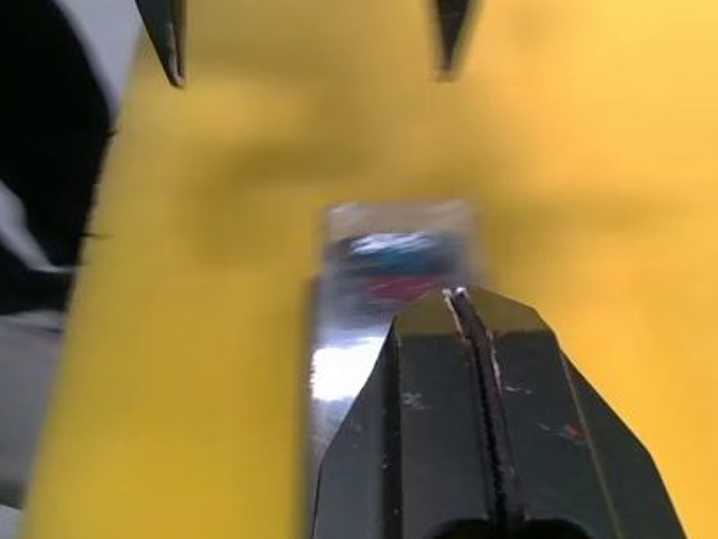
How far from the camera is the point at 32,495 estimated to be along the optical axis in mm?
186

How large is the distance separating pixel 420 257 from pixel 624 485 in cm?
10.8

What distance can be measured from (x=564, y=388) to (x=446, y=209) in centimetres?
11.2

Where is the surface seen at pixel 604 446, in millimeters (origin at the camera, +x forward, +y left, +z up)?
(65, -24, -17)

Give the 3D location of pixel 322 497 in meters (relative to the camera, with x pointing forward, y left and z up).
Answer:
(0.061, 0.003, -0.020)

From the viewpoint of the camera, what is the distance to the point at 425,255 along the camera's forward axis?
168 mm

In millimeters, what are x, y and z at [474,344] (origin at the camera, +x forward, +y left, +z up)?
(73, -12, -8)

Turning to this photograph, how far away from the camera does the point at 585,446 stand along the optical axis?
63 mm

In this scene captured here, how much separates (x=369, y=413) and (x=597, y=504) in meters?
0.023

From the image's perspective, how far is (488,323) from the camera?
76mm

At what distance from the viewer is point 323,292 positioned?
16.5 centimetres

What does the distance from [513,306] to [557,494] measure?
26 mm

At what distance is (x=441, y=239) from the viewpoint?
171 millimetres

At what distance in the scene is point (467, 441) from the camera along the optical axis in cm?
6.3

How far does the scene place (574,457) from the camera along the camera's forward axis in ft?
0.204

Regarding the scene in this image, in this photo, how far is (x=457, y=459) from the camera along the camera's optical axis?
0.062 m

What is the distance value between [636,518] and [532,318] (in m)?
0.025
